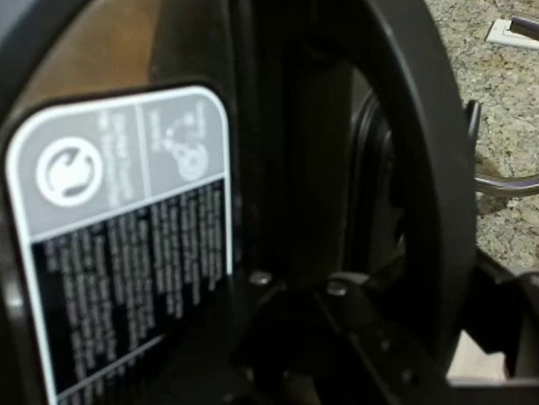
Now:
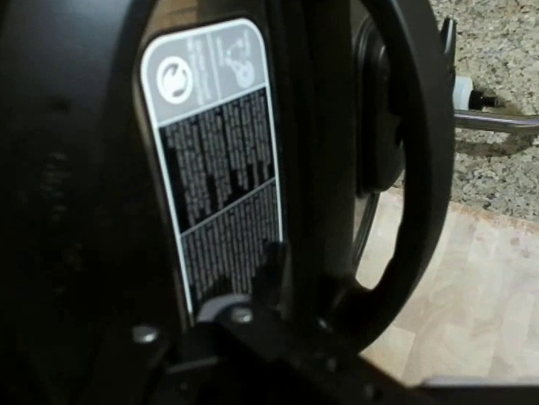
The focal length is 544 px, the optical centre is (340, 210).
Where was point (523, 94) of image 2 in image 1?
[501, 153]
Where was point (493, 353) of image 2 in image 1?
out of view
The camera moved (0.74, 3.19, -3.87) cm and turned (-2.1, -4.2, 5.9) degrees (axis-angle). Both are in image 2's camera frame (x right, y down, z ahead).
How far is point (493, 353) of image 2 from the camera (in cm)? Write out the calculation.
Same point in image 1: out of view, so can't triangulate
Depth by eye ≈ 52.3 cm
